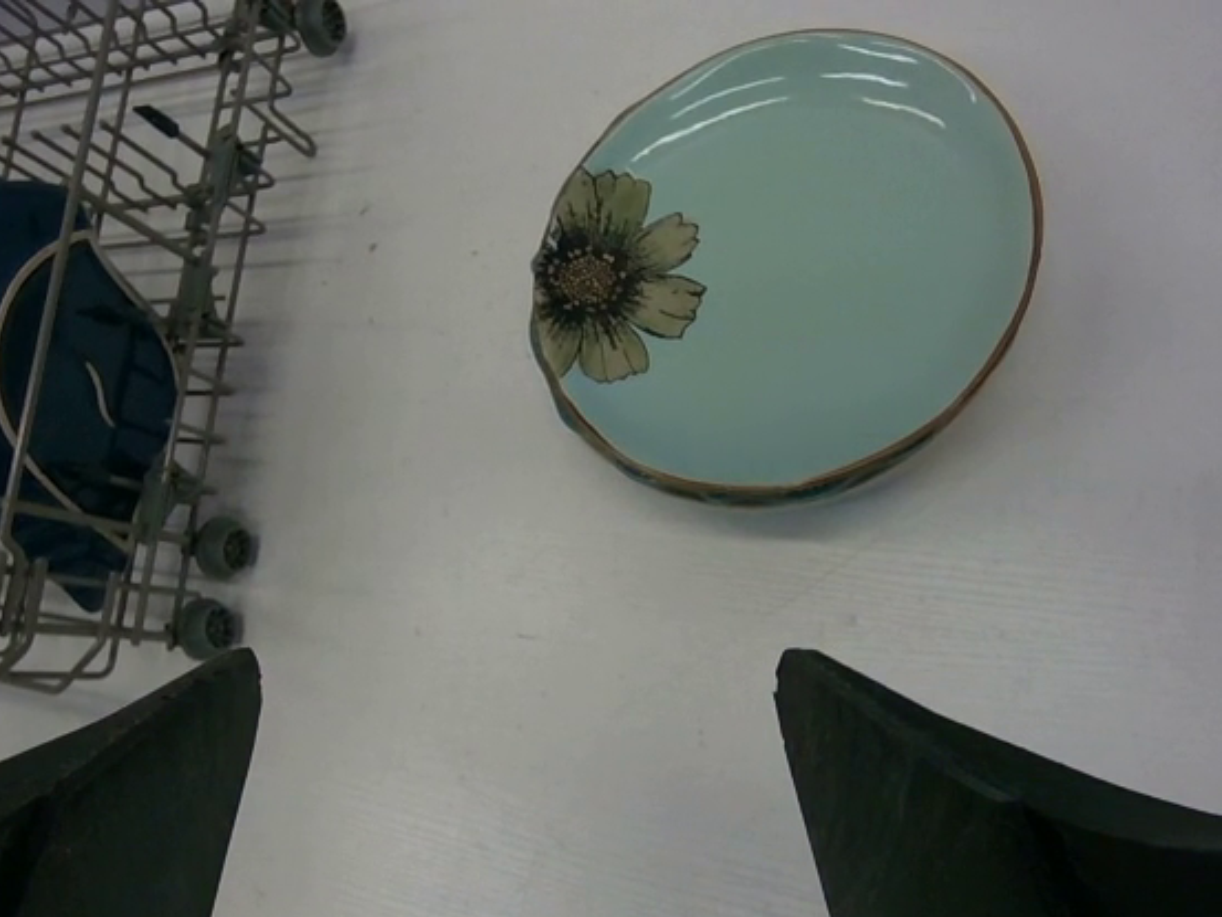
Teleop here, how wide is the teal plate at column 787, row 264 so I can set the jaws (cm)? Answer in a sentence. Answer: The width across the teal plate at column 787, row 264 works out to 20 centimeters.
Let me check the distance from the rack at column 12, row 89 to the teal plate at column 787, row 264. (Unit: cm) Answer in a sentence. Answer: The distance from the rack at column 12, row 89 to the teal plate at column 787, row 264 is 60 centimeters.
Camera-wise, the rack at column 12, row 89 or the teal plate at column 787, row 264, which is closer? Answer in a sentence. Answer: Of the rack at column 12, row 89 and the teal plate at column 787, row 264, the lower depth value goes to the teal plate.
